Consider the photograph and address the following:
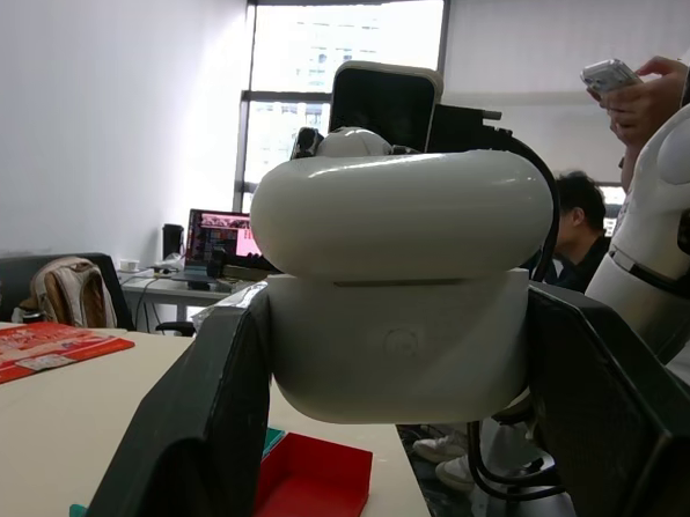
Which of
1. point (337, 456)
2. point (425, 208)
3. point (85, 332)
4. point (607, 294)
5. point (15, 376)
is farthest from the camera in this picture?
point (85, 332)

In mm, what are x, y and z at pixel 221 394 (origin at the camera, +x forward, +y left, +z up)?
(63, 17, -19)

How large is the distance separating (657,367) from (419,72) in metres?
0.158

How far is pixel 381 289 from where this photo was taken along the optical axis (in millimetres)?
88

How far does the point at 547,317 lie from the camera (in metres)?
0.084

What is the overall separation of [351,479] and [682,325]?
267 mm

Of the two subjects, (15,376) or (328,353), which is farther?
(15,376)

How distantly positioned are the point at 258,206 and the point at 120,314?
4.197ft

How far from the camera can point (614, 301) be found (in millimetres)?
289

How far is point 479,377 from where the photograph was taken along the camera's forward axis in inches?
3.42

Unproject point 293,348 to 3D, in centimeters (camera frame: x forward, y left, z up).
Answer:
(9.2, 1.1, -1.8)

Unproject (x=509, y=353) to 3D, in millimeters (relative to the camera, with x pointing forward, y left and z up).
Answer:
(88, -32, -19)

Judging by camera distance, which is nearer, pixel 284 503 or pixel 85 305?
pixel 284 503

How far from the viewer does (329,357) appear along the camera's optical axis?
9.1 cm

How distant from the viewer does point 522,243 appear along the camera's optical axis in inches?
3.07

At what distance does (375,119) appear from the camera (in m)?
0.199

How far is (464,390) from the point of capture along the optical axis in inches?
3.41

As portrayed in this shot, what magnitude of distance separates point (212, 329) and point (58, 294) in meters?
1.079

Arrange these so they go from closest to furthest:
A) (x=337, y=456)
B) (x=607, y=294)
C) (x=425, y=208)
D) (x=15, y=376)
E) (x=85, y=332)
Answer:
1. (x=425, y=208)
2. (x=607, y=294)
3. (x=337, y=456)
4. (x=15, y=376)
5. (x=85, y=332)

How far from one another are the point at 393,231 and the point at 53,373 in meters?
0.683

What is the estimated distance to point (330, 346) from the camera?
9.1cm

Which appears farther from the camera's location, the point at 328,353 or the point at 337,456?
the point at 337,456

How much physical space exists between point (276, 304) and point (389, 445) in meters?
0.426
